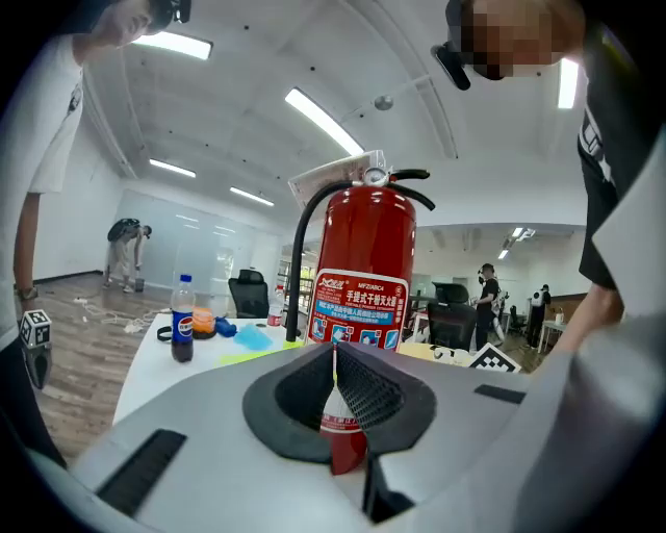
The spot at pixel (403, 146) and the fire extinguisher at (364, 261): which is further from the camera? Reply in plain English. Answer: The spot at pixel (403, 146), by depth.
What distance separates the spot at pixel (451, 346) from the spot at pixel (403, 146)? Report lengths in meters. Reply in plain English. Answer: It comes to 3.27 m.
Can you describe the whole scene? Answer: A gripper is positioned at a white table in a large, bright room with a wood-look floor and long ceiling lights. Several items are on the table, including a red fire extinguisher and a bottle of dark drink. People stand close by on both sides, and others are farther back in the room.
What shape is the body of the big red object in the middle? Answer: It is a cylinder with a rounded top.
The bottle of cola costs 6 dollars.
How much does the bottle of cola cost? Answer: The bottle of cola costs 6 dollars.
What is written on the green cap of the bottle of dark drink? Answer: The cap is blue, not green.
